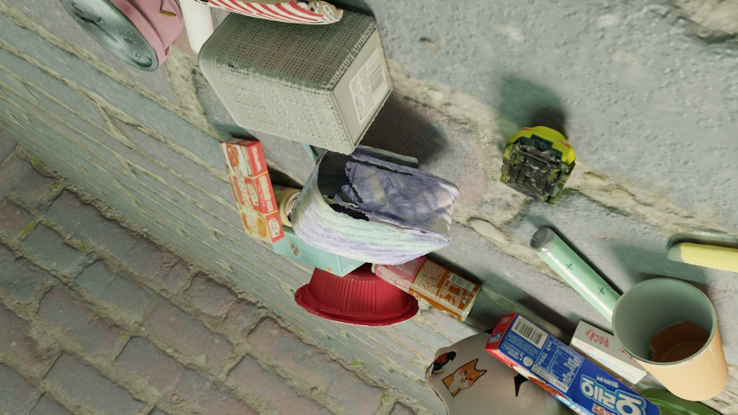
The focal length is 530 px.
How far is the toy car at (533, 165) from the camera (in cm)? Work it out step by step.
Edge pixels: (553, 129), (522, 193)
Physical span: about 5.4 cm
Apparent span = sqrt((553 - 522)^2 + (193 - 129)^2) = 71 px
Depth = focal length * physical span / apparent span = 530 * 5.4 / 71 = 40.3 cm
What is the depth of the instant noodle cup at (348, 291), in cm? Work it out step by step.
Edge pixels: (296, 290), (418, 304)
Physical span: about 19.1 cm
Apparent span = sqrt((418 - 296)^2 + (304 - 290)^2) = 123 px
Depth = focal length * physical span / apparent span = 530 * 19.1 / 123 = 82.3 cm
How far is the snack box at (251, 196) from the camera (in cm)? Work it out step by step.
Edge pixels: (238, 138), (265, 241)
Physical span: about 15.7 cm
Apparent span = sqrt((265 - 238)^2 + (241 - 138)^2) = 106 px
Depth = focal length * physical span / apparent span = 530 * 15.7 / 106 = 78.5 cm
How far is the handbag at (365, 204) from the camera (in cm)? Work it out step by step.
Edge pixels: (295, 201), (450, 239)
Physical span: about 15.8 cm
Apparent span = sqrt((450 - 295)^2 + (239 - 201)^2) = 160 px
Depth = focal length * physical span / apparent span = 530 * 15.8 / 160 = 52.3 cm
